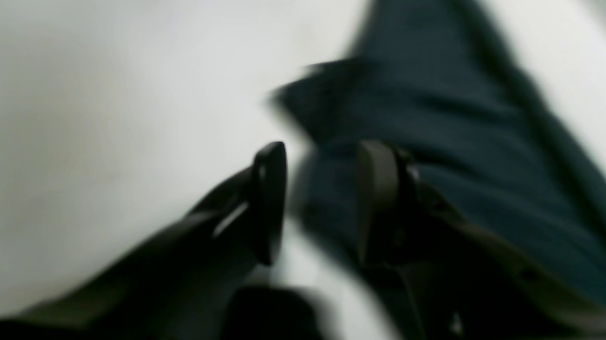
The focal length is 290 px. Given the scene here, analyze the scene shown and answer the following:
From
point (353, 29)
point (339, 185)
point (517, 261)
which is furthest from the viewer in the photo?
point (353, 29)

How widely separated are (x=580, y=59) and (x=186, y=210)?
464 mm

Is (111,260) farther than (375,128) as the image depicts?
No

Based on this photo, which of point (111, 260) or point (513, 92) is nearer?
point (111, 260)

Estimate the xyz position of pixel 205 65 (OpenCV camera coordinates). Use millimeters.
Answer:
(-54, -59, 172)

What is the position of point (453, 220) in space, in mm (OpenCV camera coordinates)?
(39, 13, 73)

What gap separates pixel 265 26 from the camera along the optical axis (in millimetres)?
195

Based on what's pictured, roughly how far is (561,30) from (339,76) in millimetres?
348

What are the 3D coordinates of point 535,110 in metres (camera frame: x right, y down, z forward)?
(0.210, -0.054, 0.251)

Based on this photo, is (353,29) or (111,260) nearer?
(111,260)

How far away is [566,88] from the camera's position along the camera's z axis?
29.7 centimetres

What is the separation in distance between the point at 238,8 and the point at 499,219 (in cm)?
22.6

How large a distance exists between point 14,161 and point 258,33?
0.138 meters

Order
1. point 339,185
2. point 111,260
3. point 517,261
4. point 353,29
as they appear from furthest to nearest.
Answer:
point 353,29 > point 339,185 > point 111,260 > point 517,261

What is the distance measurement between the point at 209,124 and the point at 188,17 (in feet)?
0.234

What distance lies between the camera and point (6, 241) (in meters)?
0.117

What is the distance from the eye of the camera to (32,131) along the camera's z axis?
0.439 feet

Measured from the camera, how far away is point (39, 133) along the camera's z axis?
135 mm

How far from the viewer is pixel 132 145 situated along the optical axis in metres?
0.145

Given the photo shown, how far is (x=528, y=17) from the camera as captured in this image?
1.063 ft

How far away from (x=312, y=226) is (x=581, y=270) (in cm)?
22.0

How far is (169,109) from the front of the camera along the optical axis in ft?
0.513

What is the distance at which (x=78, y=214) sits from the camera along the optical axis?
0.419 ft
